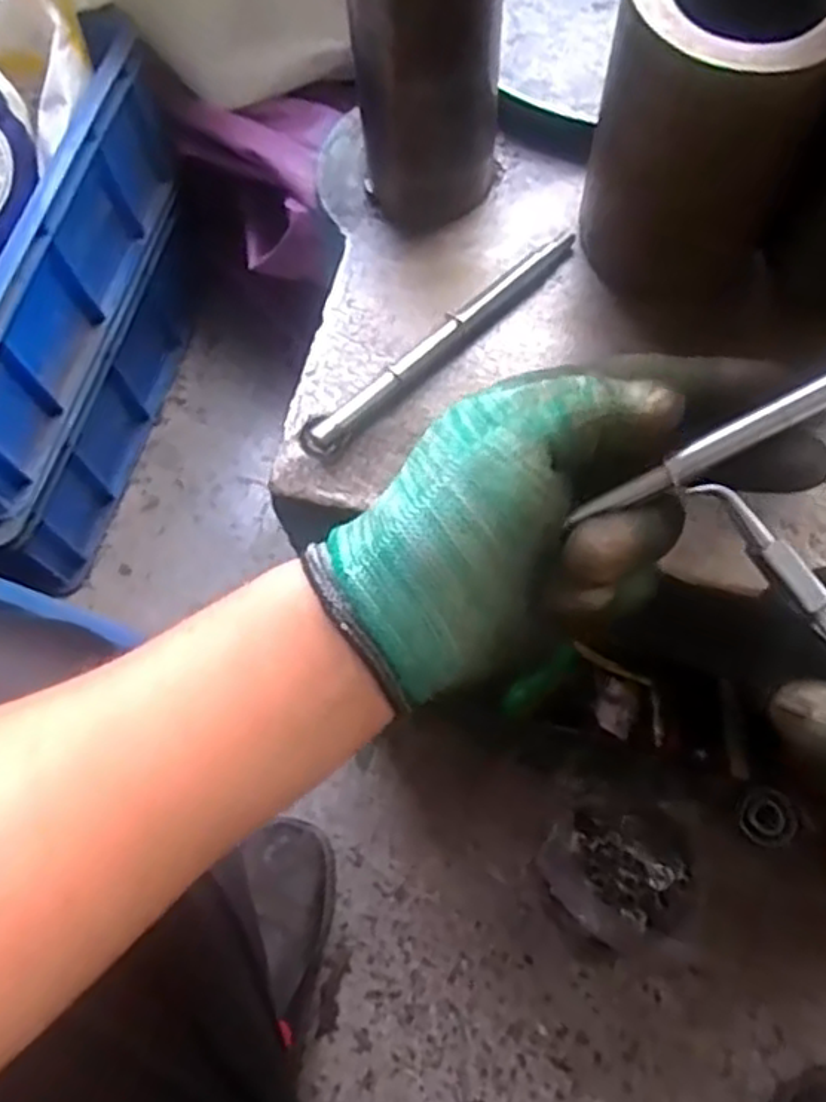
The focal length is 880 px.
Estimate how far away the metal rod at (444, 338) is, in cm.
41.7
